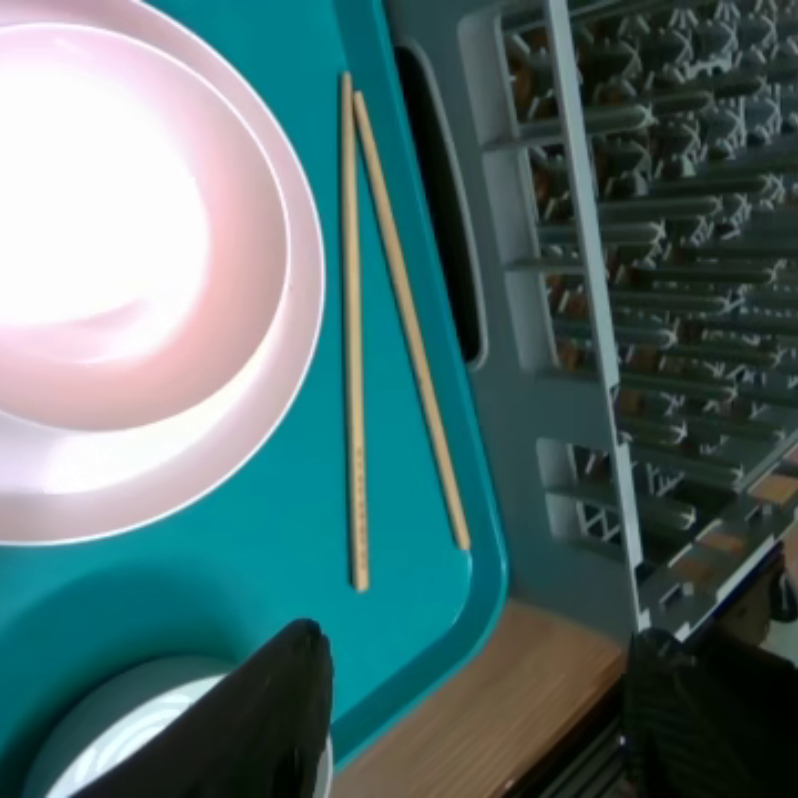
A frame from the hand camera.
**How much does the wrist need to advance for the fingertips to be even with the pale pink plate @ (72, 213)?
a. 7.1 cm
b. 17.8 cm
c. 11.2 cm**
b

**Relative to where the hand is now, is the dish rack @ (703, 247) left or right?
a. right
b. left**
a

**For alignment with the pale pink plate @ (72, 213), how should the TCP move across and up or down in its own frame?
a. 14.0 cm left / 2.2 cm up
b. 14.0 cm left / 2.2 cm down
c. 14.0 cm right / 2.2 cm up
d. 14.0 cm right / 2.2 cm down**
a

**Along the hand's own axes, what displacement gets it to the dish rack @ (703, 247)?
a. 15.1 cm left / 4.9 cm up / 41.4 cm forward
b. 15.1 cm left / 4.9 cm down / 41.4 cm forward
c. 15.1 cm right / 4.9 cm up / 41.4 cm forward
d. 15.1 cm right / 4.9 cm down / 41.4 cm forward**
d

